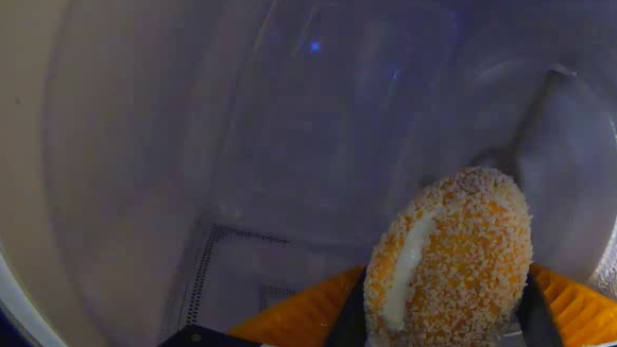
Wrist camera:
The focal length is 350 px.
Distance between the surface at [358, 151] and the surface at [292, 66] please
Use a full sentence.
The actual distance between the surface at [358, 151] and the surface at [292, 66] is close to 13 cm.

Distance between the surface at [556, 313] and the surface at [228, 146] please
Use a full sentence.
The actual distance between the surface at [556, 313] and the surface at [228, 146] is close to 35 cm.

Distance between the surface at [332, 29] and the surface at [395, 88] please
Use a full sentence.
The actual distance between the surface at [332, 29] and the surface at [395, 88] is close to 10 cm.

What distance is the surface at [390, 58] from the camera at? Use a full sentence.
From where the picture was taken, the surface at [390, 58] is about 34 cm away.

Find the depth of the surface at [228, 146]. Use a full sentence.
The distance between the lens and the surface at [228, 146] is 38 cm.

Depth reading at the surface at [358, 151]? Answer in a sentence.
The distance from the camera to the surface at [358, 151] comes out to 38 cm.

